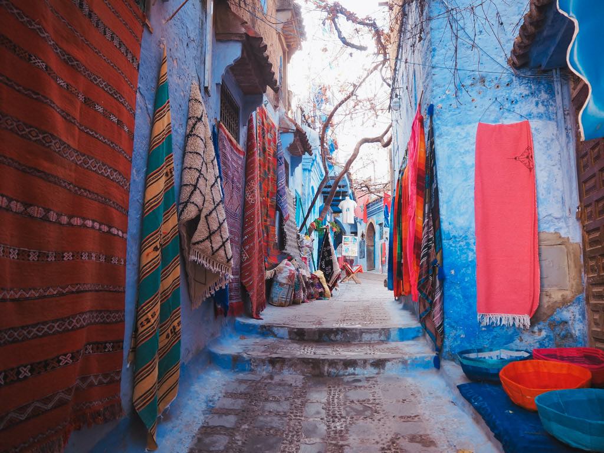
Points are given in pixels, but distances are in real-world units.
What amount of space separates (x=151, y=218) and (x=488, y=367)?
268cm

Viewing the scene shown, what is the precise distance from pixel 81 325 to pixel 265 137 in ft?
16.9

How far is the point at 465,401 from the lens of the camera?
2.82 m

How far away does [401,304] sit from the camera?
23.4 feet

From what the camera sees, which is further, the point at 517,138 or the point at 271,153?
the point at 271,153

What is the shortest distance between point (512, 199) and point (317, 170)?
1172 cm

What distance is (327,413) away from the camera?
2.92 metres

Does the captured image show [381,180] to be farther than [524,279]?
Yes

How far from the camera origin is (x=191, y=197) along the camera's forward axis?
2883 mm

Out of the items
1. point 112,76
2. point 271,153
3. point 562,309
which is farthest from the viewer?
point 271,153

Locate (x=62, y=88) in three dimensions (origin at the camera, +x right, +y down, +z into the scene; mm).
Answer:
(-969, -557, 1540)

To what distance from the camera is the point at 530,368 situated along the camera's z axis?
271 centimetres

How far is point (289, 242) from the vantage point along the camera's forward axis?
7.80 metres

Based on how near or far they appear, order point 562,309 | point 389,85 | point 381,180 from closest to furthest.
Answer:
point 562,309 < point 389,85 < point 381,180

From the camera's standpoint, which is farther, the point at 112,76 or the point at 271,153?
the point at 271,153

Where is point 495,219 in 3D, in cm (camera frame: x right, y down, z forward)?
(183, -6, 360)

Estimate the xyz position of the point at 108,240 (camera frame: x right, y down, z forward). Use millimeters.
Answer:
(-973, 73, 1914)

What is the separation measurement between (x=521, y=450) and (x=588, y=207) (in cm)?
232

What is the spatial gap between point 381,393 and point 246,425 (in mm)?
1190

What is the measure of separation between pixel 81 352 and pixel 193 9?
3.16 m

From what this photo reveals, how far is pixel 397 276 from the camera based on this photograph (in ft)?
21.3

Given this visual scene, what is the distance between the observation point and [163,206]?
259 centimetres

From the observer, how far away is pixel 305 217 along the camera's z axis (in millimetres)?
10531
